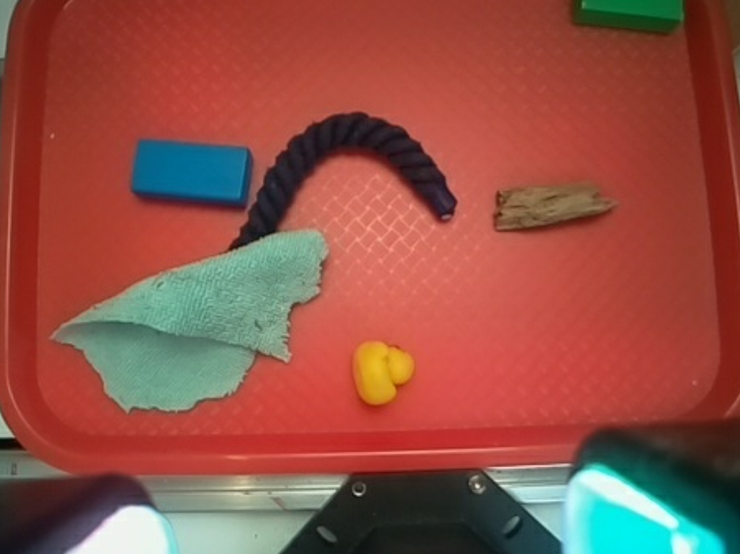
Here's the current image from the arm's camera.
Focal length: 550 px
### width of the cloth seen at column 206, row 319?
74 mm

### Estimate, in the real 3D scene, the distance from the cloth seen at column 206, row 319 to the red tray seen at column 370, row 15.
204 mm

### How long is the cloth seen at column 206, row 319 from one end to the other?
134 mm

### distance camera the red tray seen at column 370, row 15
319 mm

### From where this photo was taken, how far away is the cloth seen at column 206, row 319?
292 mm

